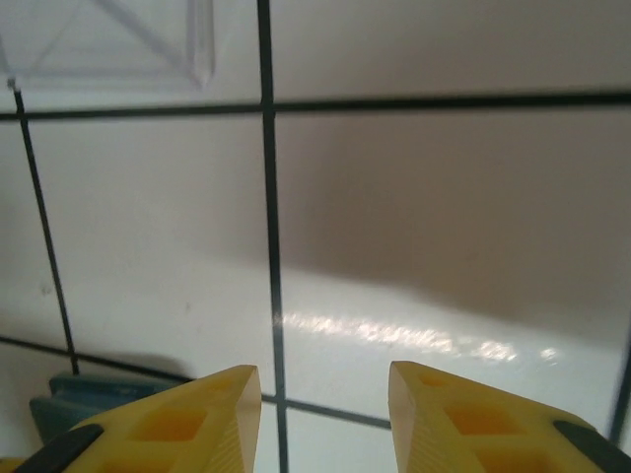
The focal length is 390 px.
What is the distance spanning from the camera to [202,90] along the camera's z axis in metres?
0.117

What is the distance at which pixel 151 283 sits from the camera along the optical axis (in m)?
0.144

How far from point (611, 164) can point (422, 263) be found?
50 mm

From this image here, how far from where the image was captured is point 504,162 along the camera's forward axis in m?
0.096

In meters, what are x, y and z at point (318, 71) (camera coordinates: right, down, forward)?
(0.001, -0.046, 0.105)

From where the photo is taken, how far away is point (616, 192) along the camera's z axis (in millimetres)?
91

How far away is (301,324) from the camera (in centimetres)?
12.8

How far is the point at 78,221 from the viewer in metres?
0.147

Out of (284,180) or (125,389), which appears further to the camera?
(125,389)

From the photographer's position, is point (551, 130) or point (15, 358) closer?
point (551, 130)

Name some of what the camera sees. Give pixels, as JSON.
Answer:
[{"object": "clear tray", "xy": [109, 39]}]

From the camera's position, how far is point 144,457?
5.7 centimetres

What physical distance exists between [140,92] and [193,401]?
0.325ft

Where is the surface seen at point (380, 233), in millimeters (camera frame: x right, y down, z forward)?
(19, -2, 112)

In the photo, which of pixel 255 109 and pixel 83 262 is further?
pixel 83 262

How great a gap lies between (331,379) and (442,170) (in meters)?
0.076

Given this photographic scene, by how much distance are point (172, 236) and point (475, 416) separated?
0.107 metres

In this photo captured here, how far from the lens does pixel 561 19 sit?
85 mm
